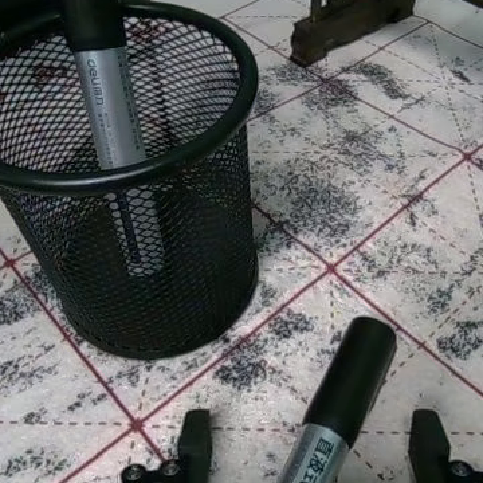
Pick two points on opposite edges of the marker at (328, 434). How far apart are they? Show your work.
Actual span ≈ 1.7 cm
Opposite edges: (303, 422), (351, 445)
Span in pixels = √((351 - 303)² + (445 - 422)²) = 53 px
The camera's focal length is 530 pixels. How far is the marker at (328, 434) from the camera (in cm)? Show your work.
Distance = focal length × actual span / span in pixels = 530 × 1.7 / 53 = 17.0 cm
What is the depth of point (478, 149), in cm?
27.3
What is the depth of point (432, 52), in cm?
32.8
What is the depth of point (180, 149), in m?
0.13
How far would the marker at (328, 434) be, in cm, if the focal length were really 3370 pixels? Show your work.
Distance = focal length × actual span / span in pixels = 3370 × 1.7 / 53 = 108.1 cm
